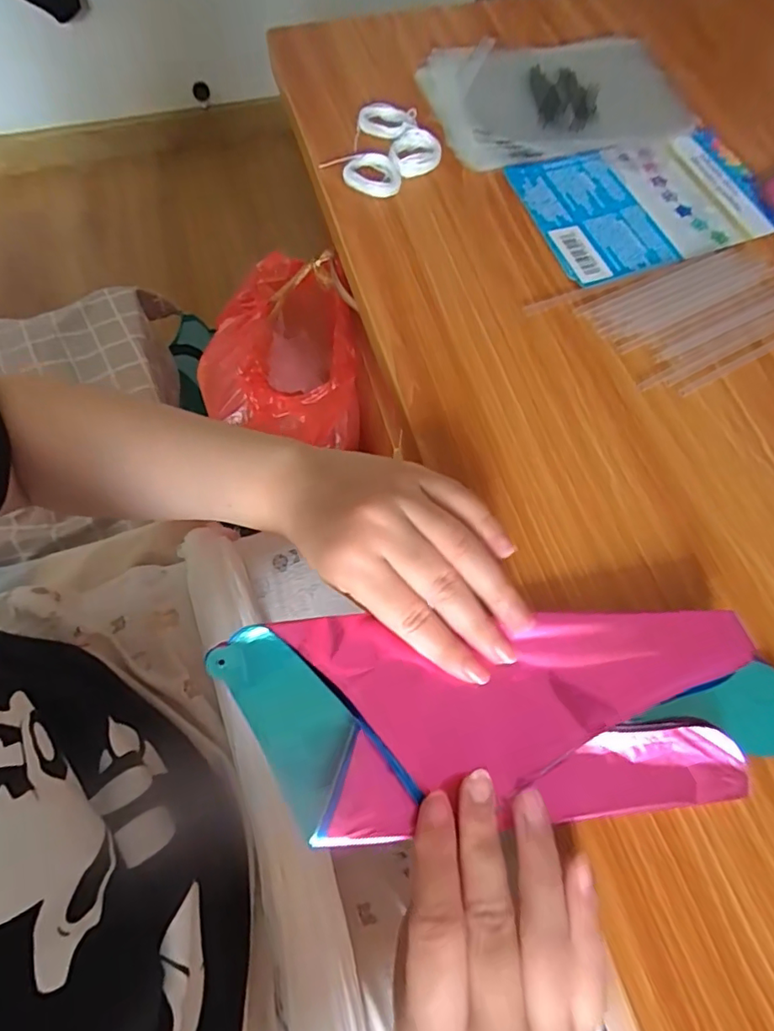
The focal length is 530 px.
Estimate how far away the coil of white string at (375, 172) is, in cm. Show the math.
Endpoints: (342, 175), (401, 175)
Real size ≈ 4.3 cm
Size in pixels = 401 − 342 = 59 px
Depth = focal length × real size / size in pixels = 530 × 4.3 / 59 = 38.6 cm
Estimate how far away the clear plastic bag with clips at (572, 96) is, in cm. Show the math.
Endpoints: (434, 114), (666, 76)
Real size ≈ 18.8 cm
Size in pixels = √((666 − 434)² + (114 − 76)²) = 235 px
Depth = focal length × real size / size in pixels = 530 × 18.8 / 235 = 42.4 cm
